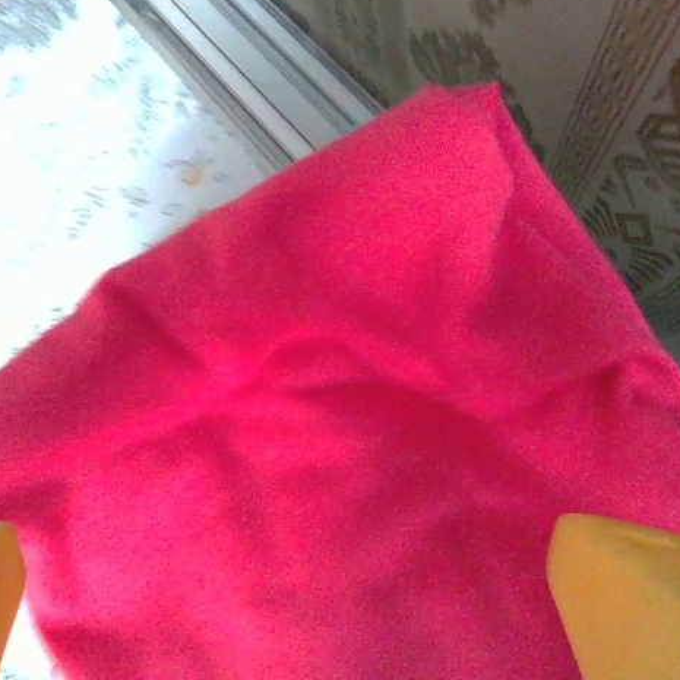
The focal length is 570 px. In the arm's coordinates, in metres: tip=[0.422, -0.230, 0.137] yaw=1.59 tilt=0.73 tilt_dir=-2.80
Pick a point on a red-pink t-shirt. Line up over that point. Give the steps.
Red-pink t-shirt: at (348, 417)
Spot straight below the gripper: (330, 525)
Gap right in the image ≈ 0.005 m
Gap up in the image ≈ 0.024 m
Image right, in the arm's axes = (cos(yaw), sin(yaw)) = (cos(1.59), sin(1.59)) = (-0.019, 1.000)
Image up, in the arm's axes = (-sin(yaw), cos(yaw)) = (-1.000, -0.019)
Move = gap right · image right + gap up · image up = 0.005 · (-0.019, 1.000) + 0.024 · (-1.000, -0.019) = (-0.024, 0.005) m
Goal = tip + move = (0.422, -0.230) + (-0.024, 0.005) = (0.398, -0.225) m
Distance to move = √((-0.024)² + 0.005²) = 0.025 m
Lined up before the move (within 0.02 m)? 0.025 ≥ 0.02, so no
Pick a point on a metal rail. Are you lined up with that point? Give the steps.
Metal rail: at (231, 65)
Spot straight below the gripper: (330, 525)
Gap right in the image ≈ -0.054 m
Gap up in the image ≈ 0.197 m
Image right, in the arm's axes = (cos(yaw), sin(yaw)) = (cos(1.59), sin(1.59)) = (-0.019, 1.000)
Image up, in the arm's axes = (-sin(yaw), cos(yaw)) = (-1.000, -0.019)
Move = gap right · image right + gap up · image up = -0.054 · (-0.019, 1.000) + 0.197 · (-1.000, -0.019) = (-0.196, -0.058) m
Goal = tip + move = (0.422, -0.230) + (-0.196, -0.058) = (0.226, -0.288) m
Distance to move = √((-0.196)² + (-0.058)²) = 0.204 m
Lined up (within 0.02 m)? 0.204 ≥ 0.02, so no
